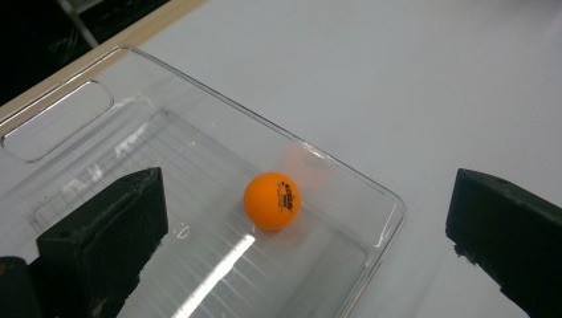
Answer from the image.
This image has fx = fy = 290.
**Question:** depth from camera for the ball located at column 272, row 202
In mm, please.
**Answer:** 190mm

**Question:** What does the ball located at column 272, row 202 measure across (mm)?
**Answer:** 39mm

